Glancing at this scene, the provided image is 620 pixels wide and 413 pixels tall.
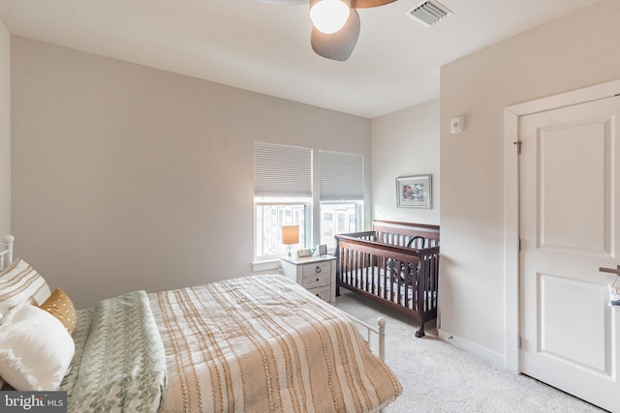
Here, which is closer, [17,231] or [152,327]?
[152,327]

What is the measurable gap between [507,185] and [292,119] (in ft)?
8.05

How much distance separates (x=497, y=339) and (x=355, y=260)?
164 centimetres

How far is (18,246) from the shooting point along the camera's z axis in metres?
2.17

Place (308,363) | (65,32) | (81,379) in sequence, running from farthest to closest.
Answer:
(65,32)
(308,363)
(81,379)

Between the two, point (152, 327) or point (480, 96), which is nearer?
point (152, 327)

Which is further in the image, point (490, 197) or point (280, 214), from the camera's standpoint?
point (280, 214)

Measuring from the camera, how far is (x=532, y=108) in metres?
2.01

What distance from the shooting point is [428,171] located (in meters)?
3.56

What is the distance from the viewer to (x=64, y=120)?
90.8 inches

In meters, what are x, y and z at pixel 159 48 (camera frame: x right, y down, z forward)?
(-1.28, -1.35, 2.33)

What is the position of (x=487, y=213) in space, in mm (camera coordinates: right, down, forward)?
(1480, 56, 2279)

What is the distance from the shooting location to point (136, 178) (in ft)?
8.54

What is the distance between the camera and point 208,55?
2.43 m

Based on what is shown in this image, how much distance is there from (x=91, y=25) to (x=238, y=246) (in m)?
2.27

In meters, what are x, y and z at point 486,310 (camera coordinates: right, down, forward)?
(1.48, 0.88, 2.30)

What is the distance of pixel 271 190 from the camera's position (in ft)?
11.2

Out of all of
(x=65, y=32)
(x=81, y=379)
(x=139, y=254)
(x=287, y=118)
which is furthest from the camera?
(x=287, y=118)

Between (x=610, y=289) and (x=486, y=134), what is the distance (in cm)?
132

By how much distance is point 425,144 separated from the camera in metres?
3.59

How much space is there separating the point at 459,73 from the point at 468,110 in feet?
1.17

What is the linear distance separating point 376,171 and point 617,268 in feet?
9.48

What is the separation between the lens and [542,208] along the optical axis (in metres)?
2.00
